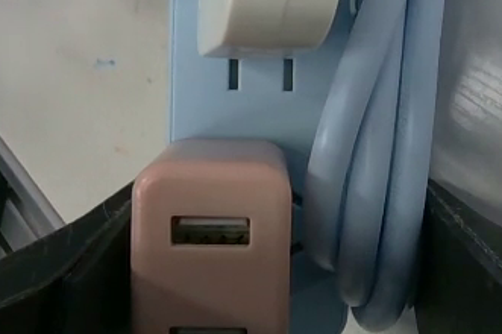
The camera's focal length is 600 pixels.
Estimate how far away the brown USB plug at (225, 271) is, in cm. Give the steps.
Physical size ≈ 2.5 cm
Edge pixels: (132, 271), (288, 271)
Size in the image = 288 - 132 = 156 px
Distance = focal length × physical size / size in the image = 600 × 2.5 / 156 = 9.6 cm
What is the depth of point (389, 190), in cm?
11.9
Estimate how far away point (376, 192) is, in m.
0.116
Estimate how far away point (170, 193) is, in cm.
9.4
